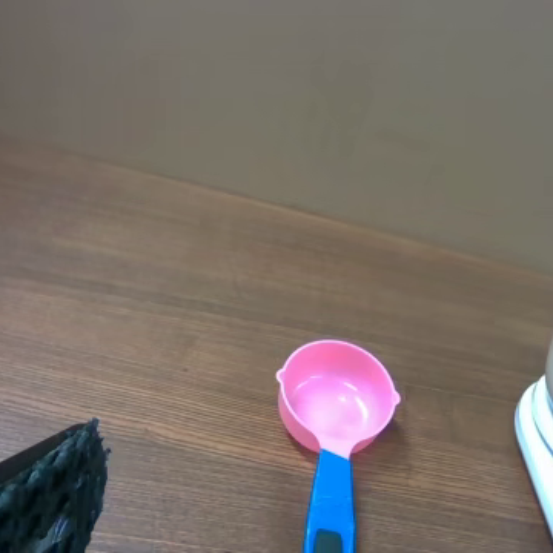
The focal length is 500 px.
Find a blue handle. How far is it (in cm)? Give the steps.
Location: (332, 498)
Edges: (311, 501), (352, 501)
Apparent size = 352 − 311 = 41 px
Actual size ≈ 2.2 cm
Depth = focal length × actual size / apparent size = 500 × 2.2 / 41 = 26.8 cm
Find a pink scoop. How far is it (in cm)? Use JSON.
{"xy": [338, 397], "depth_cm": 33.4}
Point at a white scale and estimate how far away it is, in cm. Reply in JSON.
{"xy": [539, 427], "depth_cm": 33.5}
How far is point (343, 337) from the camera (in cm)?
41.9
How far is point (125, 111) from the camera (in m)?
0.57
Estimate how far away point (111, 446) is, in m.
0.27
